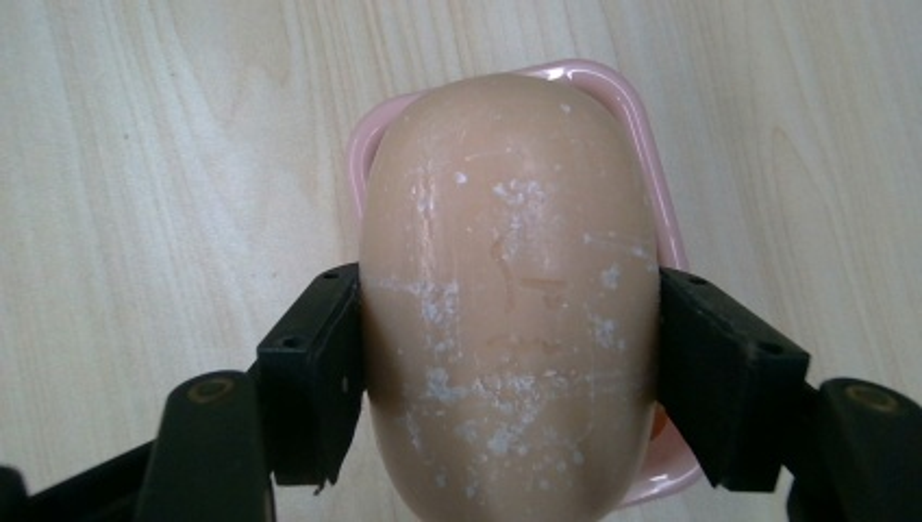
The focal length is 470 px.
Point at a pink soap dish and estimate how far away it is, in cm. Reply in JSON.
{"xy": [670, 470], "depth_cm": 12.5}
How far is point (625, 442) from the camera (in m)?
0.075
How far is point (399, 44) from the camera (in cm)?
16.0
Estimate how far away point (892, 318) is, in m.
0.164
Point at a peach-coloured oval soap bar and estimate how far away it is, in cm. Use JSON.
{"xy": [509, 277], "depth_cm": 6.9}
